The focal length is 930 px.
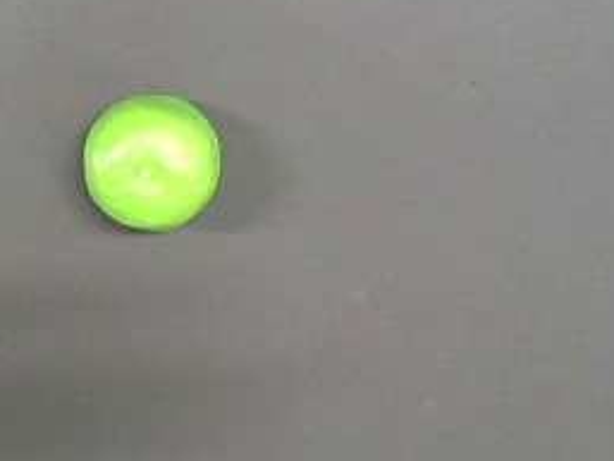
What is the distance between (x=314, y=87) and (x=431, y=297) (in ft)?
0.500

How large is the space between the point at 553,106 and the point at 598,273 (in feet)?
0.364

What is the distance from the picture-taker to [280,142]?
0.565 metres

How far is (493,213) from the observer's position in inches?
23.03

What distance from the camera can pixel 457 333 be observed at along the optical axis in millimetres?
601

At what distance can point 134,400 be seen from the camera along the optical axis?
1.952 ft

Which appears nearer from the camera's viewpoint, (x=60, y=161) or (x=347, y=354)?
(x=60, y=161)

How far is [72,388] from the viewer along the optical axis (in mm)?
590

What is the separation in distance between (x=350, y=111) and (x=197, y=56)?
9.8cm

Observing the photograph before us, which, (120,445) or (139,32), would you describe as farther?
(120,445)

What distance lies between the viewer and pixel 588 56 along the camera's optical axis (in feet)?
1.862

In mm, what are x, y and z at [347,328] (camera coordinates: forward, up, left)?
(595, -62, -25)

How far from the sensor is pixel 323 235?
1.902ft

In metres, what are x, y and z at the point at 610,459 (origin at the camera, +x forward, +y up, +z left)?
(0.628, -0.150, -0.198)

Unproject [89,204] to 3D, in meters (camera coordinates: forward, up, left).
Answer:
(0.564, 0.016, 0.135)

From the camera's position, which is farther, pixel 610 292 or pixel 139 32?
pixel 610 292

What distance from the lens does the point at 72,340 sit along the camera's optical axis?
0.583m

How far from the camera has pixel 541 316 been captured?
60.2cm

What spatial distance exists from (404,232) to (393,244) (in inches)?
0.41

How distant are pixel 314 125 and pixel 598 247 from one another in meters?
0.195

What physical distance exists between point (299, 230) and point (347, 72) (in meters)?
0.101
